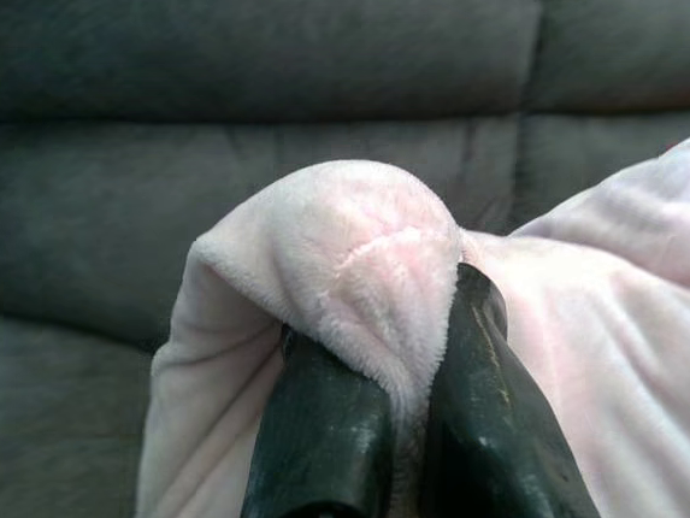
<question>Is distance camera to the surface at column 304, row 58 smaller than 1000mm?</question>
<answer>Yep.</answer>
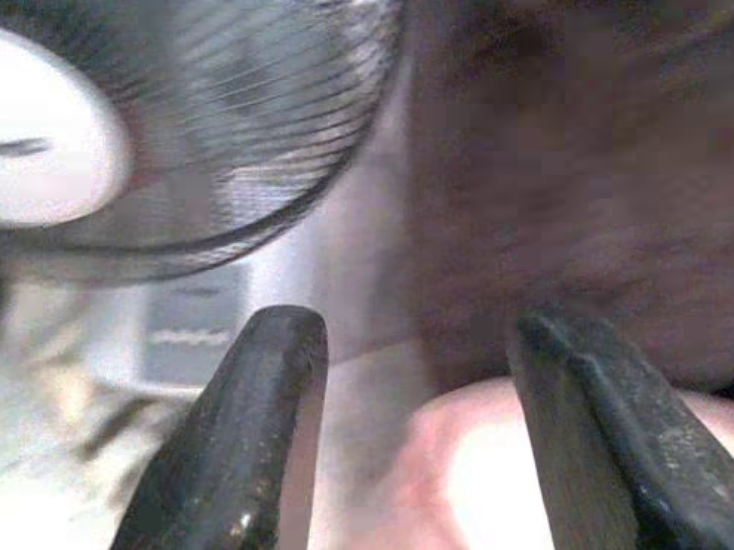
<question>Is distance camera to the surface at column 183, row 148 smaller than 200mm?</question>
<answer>Nope.</answer>
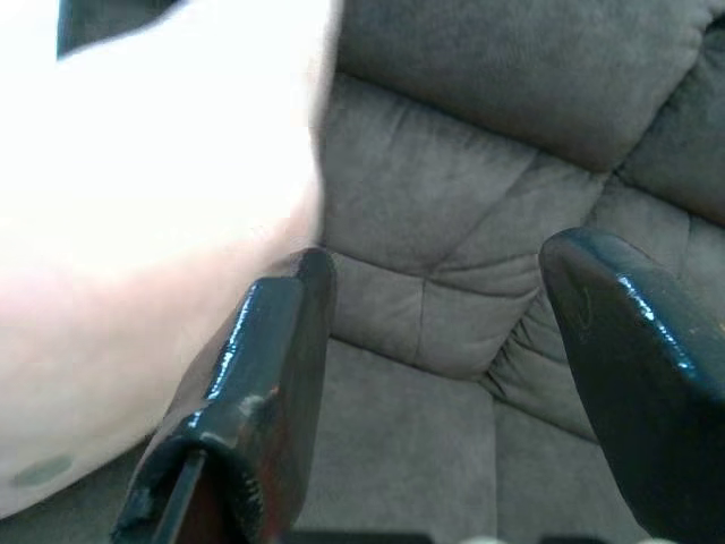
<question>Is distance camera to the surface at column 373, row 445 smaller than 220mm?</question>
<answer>Nope.</answer>
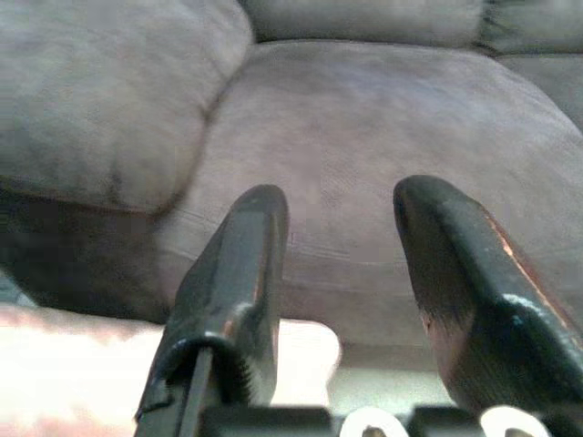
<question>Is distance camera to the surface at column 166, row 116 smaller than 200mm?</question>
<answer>Nope.</answer>
